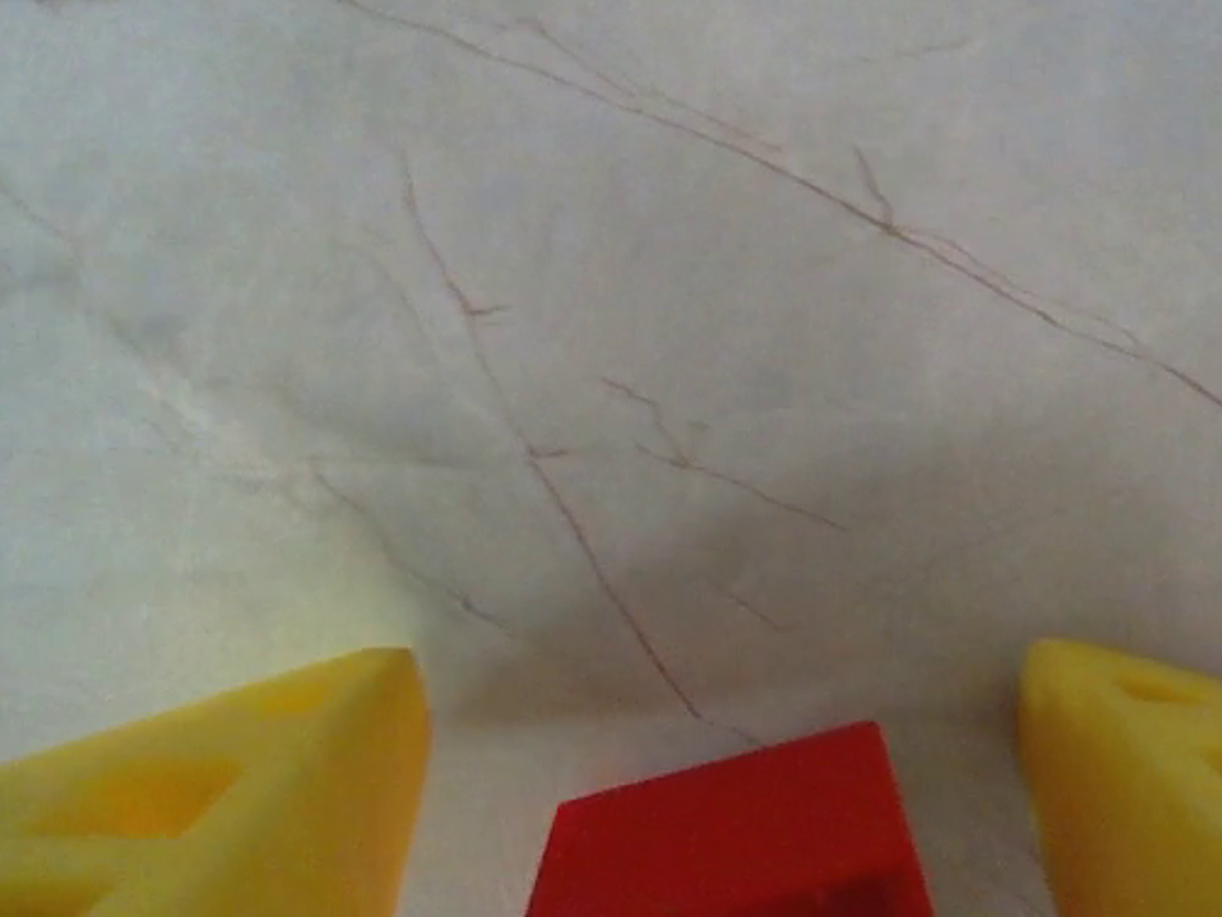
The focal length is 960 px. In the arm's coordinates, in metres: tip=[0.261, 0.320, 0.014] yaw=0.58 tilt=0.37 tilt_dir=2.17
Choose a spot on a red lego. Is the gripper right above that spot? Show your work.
Red lego: at (729, 830)
Spot straight below the gripper: (717, 689)
Error right in the picture ≈ 0.001 m
Error up in the picture ≈ -0.006 m
Picture right, in the arm's axes = (cos(yaw), sin(yaw)) = (cos(0.58), sin(0.58)) = (0.836, 0.548)
Picture up, in the arm's axes = (-sin(yaw), cos(yaw)) = (-0.548, 0.836)
Move = error right × picture right + error up × picture up = 0.001 × (0.836, 0.548) + (-0.006) × (-0.548, 0.836) = (0.004, -0.004) m
New position = tip + move = (0.261, 0.320) + (0.004, -0.004) = (0.265, 0.316) m
Distance to move = √(0.004² + (-0.004)²) = 0.006 m
Lined up (within 0.02 m)? 0.006 < 0.02, so yes
